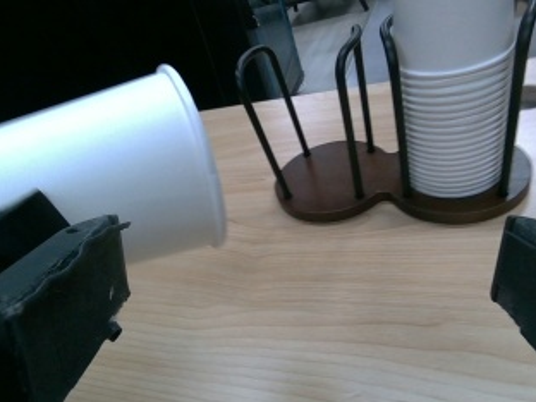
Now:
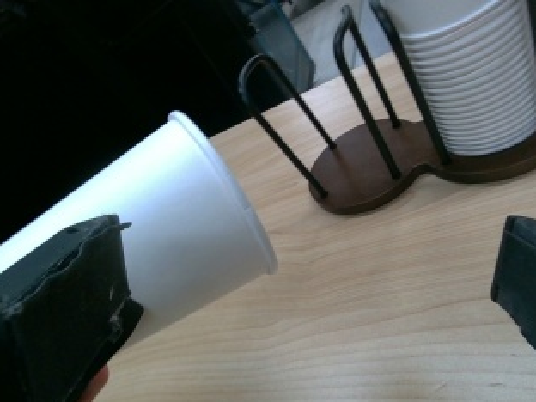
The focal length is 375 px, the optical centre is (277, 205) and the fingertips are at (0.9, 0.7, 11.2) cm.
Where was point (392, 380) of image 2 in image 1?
[310, 381]
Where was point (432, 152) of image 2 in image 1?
[397, 182]
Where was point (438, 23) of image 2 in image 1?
[436, 67]
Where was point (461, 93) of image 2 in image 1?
[438, 136]
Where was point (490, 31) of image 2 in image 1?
[477, 88]
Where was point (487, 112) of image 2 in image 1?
[454, 159]
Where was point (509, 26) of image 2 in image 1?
[493, 89]
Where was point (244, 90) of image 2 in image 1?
[241, 74]
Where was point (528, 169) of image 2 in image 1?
[474, 220]
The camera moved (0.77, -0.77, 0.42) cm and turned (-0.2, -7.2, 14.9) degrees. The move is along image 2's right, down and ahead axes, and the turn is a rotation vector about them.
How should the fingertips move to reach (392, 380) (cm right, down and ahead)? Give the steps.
Same point in image 1: (310, 381)
Lens distortion: small
With the camera's turn undone = (310, 381) rotated by (0.2, 7.2, -14.9) degrees = (403, 363)
Parallax in y = 363 − 380 = -17 px
Pixels from centre = 363 − 205 = 158 px
Depth = (focal length × move down − pixels from centre × move ahead) / parallax = (375 × (-0.77) − 158 × 0.42) / (-17) = (-288.75 − 66.36) / (-17) = -355.11 / (-17) = 20.9 cm
Right of the camera = (x − centre x) × depth / focal length = (392 − 277) × 20.9 / 375 = 6.4 cm
Down from the camera = (y − centre y) × depth / focal length = (380 − 205) × 20.9 / 375 = 9.8 cm
Offset = (right, down, depth) − fingertips = (6.4, 9.8, 20.9) − (0.9, 0.7, 11.2) = (5.5, 9.1, 9.7) cm
Between the fingers? no
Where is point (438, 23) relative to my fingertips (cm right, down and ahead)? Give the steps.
Same point in image 1: (436, 67)
Lens distortion: small, but the point shifts too little to triangulate reliably
Depth by eye ≈ 20.2 cm
Right of the camera ≈ 8.8 cm
Down from the camera ≈ -9.9 cm
Offset = (right, down, depth) − fingertips = (8.8, -9.9, 20.2) − (0.9, 0.7, 11.2) = (7.9, -10.6, 9.0) cm
Between the fingers? no
